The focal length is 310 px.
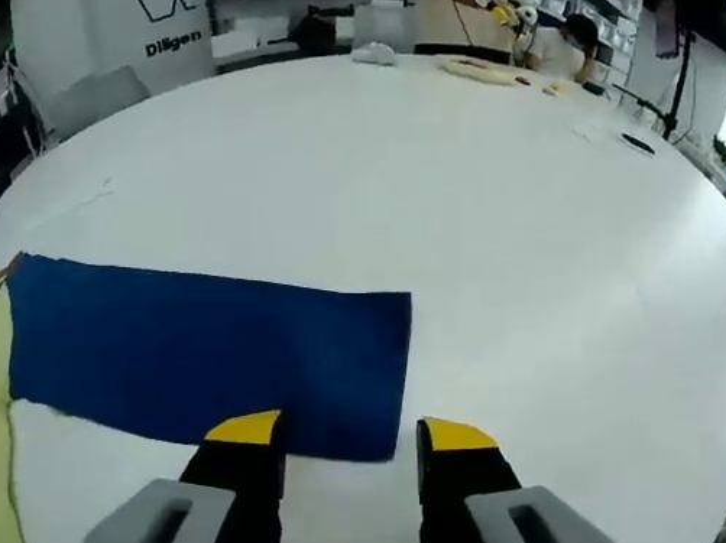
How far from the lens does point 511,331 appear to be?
15.5 centimetres

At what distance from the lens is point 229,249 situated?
19.6 cm

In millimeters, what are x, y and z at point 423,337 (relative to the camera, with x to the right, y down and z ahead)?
(31, 34, 154)

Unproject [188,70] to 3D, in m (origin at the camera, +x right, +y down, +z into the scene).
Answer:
(-1.306, -1.578, 1.678)

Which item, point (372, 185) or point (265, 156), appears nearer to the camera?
point (372, 185)

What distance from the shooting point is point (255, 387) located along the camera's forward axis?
13.1 centimetres

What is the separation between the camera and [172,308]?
0.160 m

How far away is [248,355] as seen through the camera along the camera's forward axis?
0.142 m

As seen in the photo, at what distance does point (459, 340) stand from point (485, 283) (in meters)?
0.045

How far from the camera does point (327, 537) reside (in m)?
0.088

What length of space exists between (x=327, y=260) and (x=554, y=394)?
6.11 inches

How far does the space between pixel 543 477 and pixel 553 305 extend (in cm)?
10.6

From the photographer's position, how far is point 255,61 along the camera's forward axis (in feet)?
4.910

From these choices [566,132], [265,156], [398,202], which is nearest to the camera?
[398,202]

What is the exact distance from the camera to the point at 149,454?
0.103 meters

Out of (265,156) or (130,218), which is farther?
(265,156)

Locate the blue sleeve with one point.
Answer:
(211, 351)

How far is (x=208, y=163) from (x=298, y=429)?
0.284 m
